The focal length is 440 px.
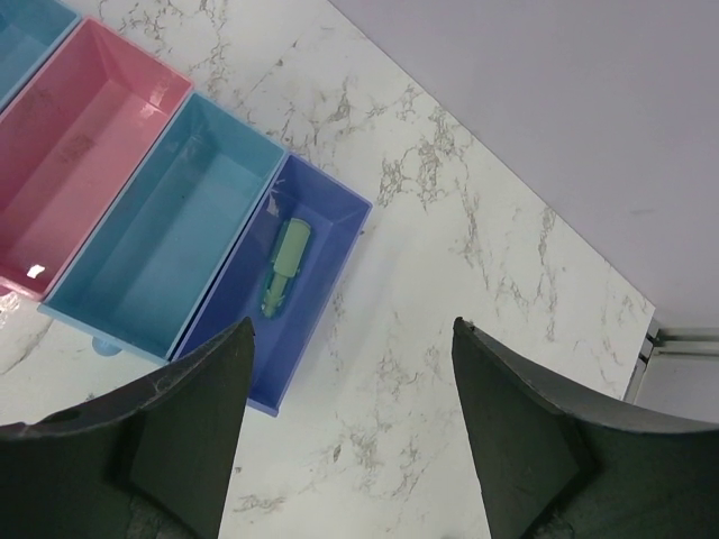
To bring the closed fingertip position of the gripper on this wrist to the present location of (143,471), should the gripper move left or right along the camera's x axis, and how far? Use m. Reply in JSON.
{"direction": "left", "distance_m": 0.034}

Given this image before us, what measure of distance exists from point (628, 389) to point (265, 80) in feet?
1.781

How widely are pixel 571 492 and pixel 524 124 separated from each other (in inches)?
16.38

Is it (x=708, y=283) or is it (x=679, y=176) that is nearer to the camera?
(x=679, y=176)

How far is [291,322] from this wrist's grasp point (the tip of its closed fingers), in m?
0.208

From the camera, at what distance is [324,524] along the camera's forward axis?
0.357 meters

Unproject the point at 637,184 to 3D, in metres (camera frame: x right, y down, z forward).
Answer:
(0.262, -0.080, 0.406)

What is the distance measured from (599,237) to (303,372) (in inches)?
14.39

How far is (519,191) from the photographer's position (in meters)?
0.483

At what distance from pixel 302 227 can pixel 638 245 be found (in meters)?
0.366

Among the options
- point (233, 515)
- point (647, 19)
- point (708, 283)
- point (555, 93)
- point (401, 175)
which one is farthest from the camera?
point (708, 283)

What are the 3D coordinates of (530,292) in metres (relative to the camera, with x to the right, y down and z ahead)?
(0.186, 0.024, 0.470)

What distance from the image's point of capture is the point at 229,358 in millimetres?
121

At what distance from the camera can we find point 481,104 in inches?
16.95

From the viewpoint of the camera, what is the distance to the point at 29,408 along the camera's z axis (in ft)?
0.963

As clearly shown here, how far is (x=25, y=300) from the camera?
300 mm

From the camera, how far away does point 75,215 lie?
0.315m

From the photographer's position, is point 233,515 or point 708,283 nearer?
point 233,515

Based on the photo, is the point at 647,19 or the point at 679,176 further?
the point at 679,176

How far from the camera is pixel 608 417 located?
0.226 ft

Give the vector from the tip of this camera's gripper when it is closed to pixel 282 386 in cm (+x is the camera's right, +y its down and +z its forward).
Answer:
(-4.8, 5.7, 14.4)

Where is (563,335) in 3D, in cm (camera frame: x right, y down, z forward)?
(22.6, 7.1, 48.0)

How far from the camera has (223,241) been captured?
0.352 metres

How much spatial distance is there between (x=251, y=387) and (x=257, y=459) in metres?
0.057

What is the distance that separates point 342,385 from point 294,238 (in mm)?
132

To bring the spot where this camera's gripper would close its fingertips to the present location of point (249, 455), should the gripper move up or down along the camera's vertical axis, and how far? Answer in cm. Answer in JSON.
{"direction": "down", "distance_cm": 12.4}

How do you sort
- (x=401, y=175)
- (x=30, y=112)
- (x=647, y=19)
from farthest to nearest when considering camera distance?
(x=401, y=175) → (x=647, y=19) → (x=30, y=112)
